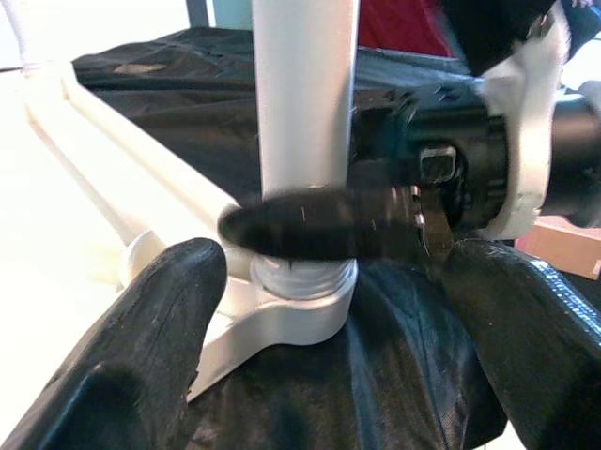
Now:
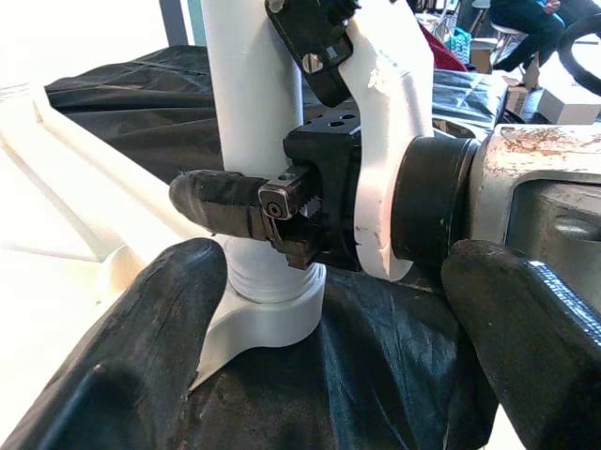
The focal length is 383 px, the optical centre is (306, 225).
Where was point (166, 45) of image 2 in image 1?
[187, 25]
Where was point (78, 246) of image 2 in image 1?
[102, 228]
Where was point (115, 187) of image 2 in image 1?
[139, 169]
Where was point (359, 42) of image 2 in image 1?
moved
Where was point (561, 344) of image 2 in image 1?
on the gripper
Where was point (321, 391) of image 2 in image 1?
[347, 387]
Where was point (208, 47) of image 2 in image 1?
[253, 27]
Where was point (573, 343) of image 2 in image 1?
on the gripper
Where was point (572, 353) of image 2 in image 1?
on the gripper
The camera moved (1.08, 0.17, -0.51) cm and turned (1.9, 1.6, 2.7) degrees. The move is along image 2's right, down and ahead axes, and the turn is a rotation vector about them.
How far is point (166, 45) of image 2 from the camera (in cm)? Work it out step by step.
Match in image 1: (187, 25)
Lens distortion: small
Corrected for the turn = (187, 25) rotated by (-1.9, -1.6, -2.7) degrees = (168, 45)
Parallax in x = 168 − 166 = 2 px, too small to triangulate
Estimated depth ≈ 80.0 cm
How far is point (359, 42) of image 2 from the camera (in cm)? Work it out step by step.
Match in image 1: it moved, so can't triangulate
Estimated depth ≈ 10.7 cm
